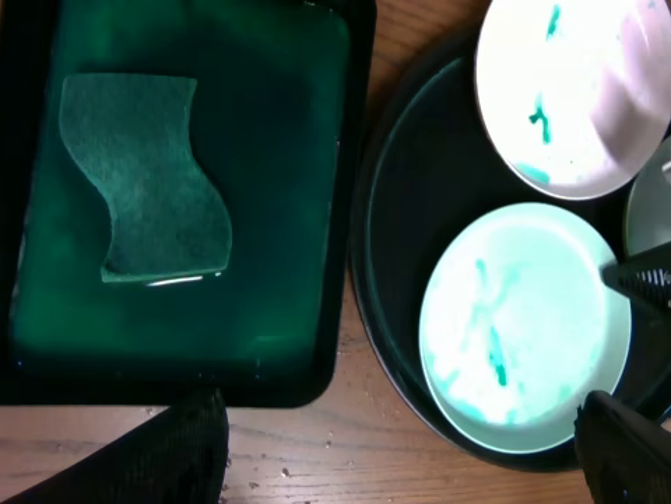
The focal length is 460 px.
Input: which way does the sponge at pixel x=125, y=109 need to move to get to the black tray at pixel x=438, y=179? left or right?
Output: right
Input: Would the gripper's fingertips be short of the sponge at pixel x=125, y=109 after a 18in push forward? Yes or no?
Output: no
